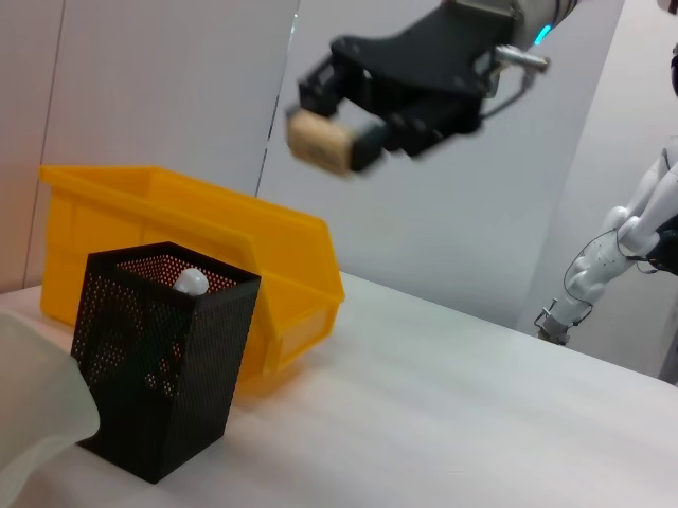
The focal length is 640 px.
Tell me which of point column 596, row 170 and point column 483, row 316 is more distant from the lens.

point column 596, row 170

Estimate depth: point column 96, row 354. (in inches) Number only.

14.0

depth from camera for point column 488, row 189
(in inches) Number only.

33.3

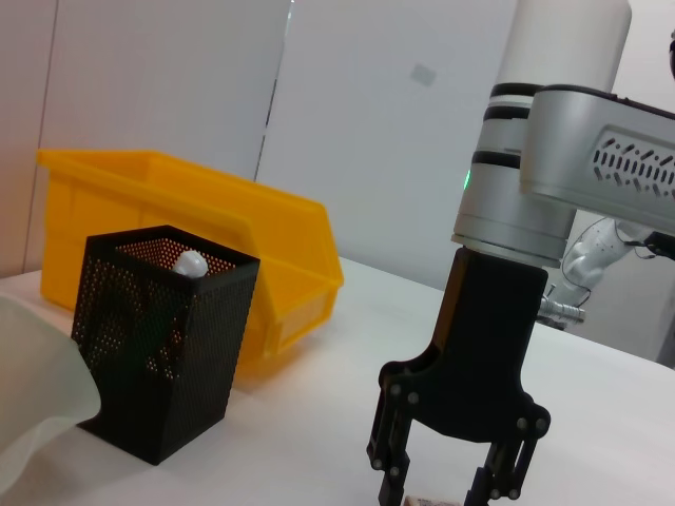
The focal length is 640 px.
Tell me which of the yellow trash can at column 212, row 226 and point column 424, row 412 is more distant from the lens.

yellow trash can at column 212, row 226

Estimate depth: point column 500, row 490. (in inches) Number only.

12.5

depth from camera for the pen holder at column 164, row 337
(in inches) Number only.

13.3

